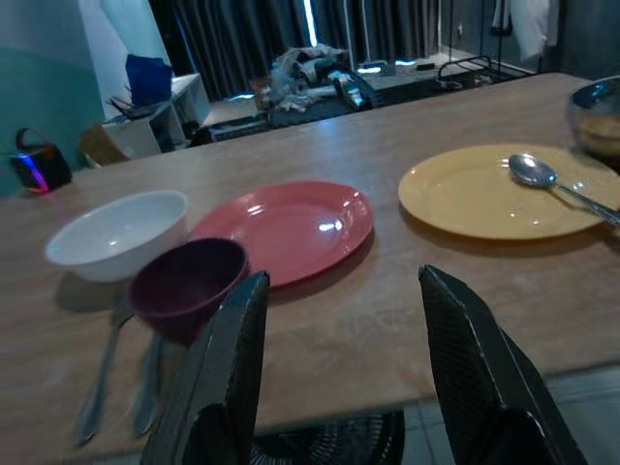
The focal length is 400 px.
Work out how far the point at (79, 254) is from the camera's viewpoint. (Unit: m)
0.456m
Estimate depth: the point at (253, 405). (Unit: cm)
8.2cm
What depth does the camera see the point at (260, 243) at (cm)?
43.4cm
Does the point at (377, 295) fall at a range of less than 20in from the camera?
yep
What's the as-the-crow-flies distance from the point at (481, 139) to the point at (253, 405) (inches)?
22.7in
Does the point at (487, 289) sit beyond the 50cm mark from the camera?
nope
